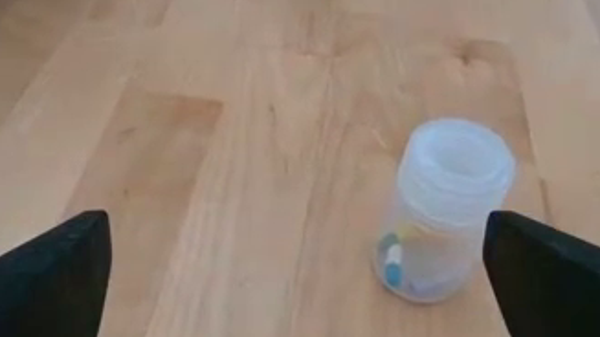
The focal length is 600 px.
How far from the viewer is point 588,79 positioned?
1.016 ft

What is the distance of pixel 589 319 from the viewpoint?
0.083 metres

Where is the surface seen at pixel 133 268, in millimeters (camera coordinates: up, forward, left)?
(-36, 212, 61)

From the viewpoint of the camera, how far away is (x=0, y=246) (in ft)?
0.695

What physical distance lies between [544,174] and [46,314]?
228 millimetres

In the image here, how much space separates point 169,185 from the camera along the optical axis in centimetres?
23.9

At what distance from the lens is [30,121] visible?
0.255m

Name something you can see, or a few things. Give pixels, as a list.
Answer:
- small clear bottle (443, 209)

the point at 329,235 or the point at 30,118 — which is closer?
the point at 329,235

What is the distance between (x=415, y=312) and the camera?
0.212 m

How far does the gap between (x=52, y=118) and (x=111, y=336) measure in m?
0.113

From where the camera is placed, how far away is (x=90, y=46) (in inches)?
11.64

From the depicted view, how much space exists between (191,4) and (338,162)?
0.453 feet

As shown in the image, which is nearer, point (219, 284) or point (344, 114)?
point (219, 284)

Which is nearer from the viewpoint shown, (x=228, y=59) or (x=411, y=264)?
(x=411, y=264)

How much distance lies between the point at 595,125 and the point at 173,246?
0.201 metres

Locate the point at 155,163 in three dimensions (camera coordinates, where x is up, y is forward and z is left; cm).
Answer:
(0.2, 24.6, 6.2)

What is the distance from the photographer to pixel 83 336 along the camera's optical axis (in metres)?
0.094
